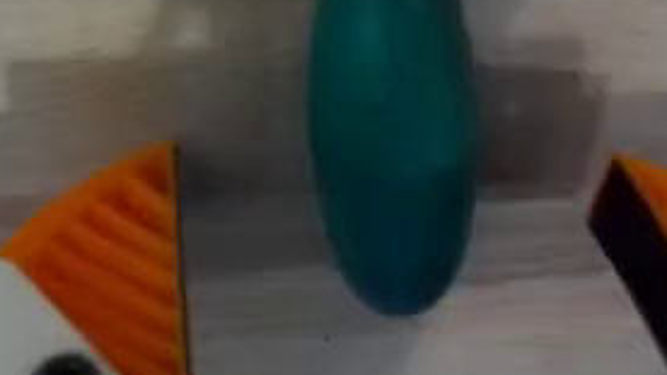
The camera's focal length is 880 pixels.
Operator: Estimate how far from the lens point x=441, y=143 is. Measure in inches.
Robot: 6.9 in
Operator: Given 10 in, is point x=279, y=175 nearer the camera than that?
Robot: yes
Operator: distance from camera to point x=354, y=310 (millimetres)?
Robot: 228 mm
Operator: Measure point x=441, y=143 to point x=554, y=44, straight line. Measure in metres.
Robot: 0.049 m
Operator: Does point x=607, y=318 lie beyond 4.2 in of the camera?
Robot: yes
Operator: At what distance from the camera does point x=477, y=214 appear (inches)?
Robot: 8.8 in
